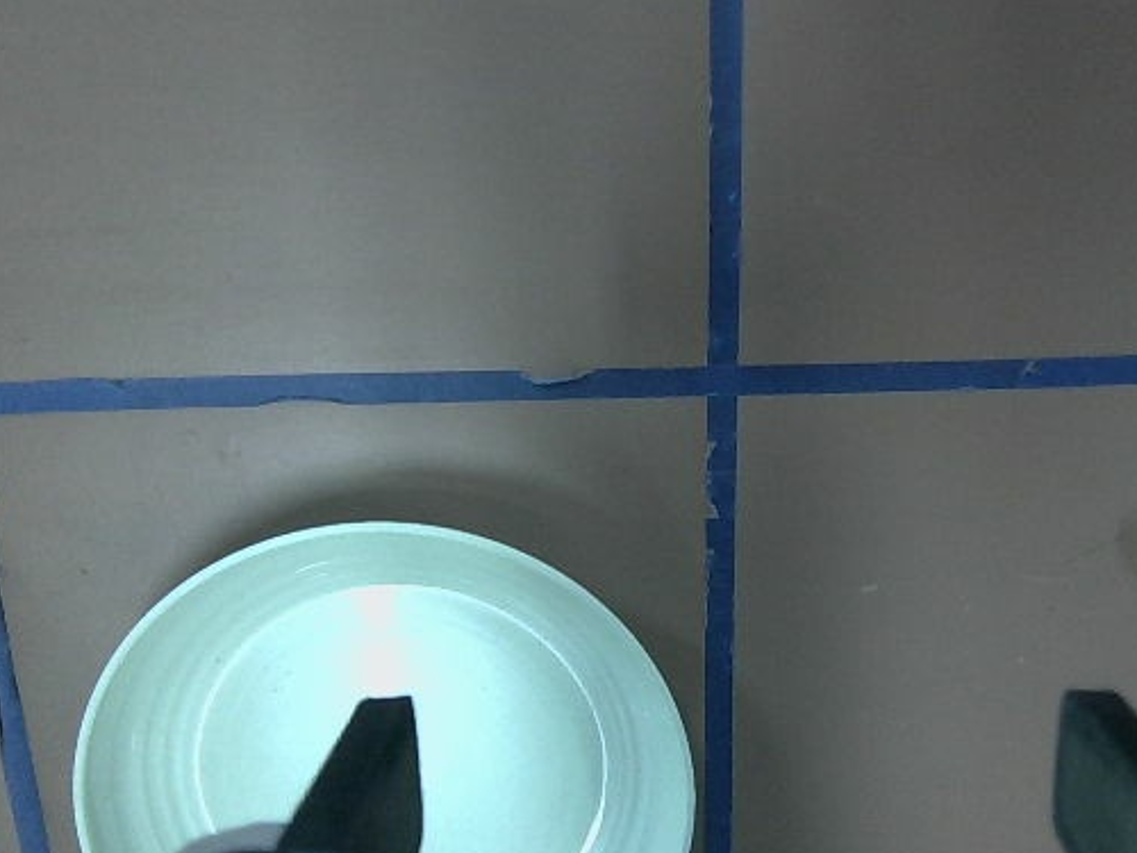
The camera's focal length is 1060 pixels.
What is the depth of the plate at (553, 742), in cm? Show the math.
Actual size ≈ 19.2 cm
Edges: (106, 671), (690, 836)
Size in the image = √((690 − 106)² + (836 − 671)²) = 607 px
Depth = focal length × actual size ÷ size in the image = 1060 × 19.2 ÷ 607 = 33.5 cm
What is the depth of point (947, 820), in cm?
38.7
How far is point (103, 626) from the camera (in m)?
0.348
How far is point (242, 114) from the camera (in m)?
0.311
